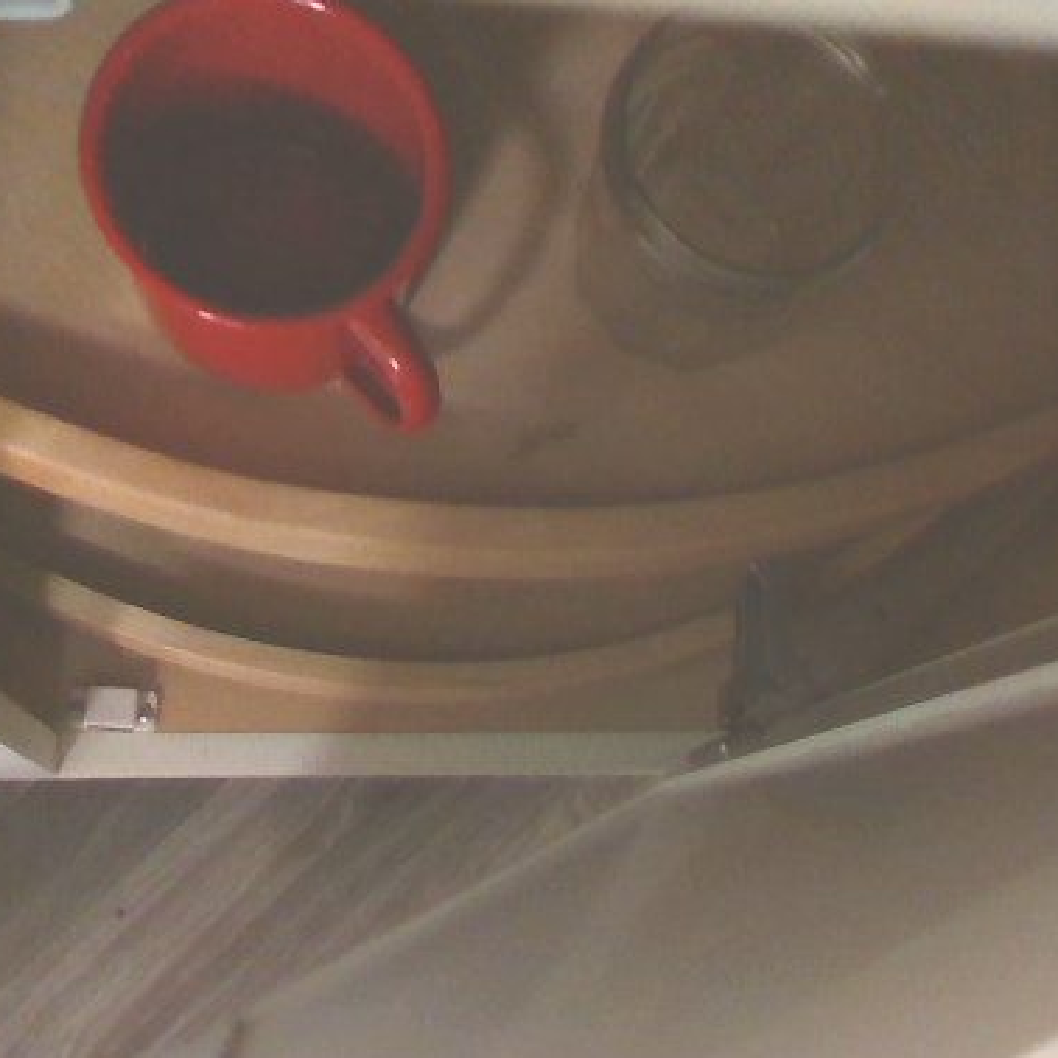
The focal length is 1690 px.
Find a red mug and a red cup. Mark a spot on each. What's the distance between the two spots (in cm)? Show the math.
Red mug: pixel (264, 155), depth ≈ 49.4 cm
Red cup: pixel (202, 51), depth ≈ 43.9 cm
Difference across the image ≈ 1.1 cm
Depth difference = 49.4 - 43.9 = 5.5 cm
Total distance = √(difference across the image² + depth difference²) = √(1.1² + 5.5²) = 5.6 cm
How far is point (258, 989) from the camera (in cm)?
89.3
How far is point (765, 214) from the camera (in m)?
0.503
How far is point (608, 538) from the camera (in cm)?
47.5
